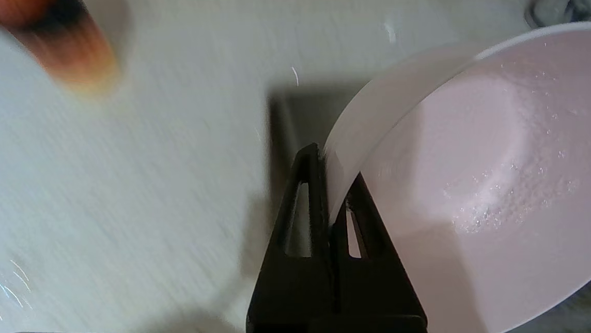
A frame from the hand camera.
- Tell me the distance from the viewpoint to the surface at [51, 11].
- 0.23 meters.
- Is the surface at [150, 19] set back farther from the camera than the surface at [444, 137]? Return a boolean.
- True
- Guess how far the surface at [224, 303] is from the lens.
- 0.23 meters.
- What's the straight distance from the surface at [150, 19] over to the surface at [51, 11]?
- 0.12 meters.
